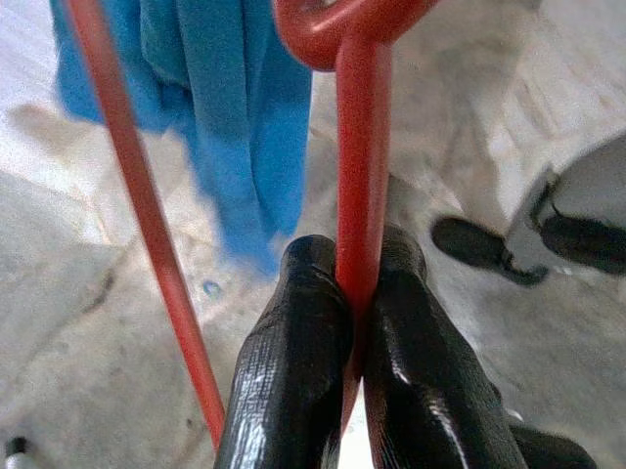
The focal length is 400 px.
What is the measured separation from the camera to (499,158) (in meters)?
0.701

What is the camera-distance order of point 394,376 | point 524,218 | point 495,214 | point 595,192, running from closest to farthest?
point 394,376 < point 595,192 < point 524,218 < point 495,214

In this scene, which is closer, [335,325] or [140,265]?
[335,325]

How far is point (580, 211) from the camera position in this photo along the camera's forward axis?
32.5cm

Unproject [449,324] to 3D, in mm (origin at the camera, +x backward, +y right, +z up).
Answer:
(-65, 22, -15)

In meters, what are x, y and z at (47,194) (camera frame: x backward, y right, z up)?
(-0.740, -0.509, 0.077)

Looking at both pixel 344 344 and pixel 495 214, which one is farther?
pixel 495 214

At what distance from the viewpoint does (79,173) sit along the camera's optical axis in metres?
0.740

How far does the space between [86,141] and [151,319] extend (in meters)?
0.365

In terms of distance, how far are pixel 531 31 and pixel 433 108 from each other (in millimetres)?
247

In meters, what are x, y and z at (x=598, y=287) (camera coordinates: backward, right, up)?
(-0.660, 0.475, -0.088)

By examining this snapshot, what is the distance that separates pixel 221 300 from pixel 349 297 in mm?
647

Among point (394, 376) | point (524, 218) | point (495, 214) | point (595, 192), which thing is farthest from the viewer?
point (495, 214)

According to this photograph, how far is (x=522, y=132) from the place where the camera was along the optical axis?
707 millimetres

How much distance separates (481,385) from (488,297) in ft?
2.173

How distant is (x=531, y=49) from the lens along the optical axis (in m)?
0.731

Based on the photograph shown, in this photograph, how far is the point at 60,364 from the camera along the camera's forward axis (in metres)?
0.698

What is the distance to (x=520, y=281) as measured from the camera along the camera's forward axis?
25.69 inches

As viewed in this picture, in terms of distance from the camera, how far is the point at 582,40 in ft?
2.401

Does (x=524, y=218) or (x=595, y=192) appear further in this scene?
(x=524, y=218)

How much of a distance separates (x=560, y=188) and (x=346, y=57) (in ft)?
1.183

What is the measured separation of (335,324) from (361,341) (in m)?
0.014

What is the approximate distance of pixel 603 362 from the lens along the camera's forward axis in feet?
2.102
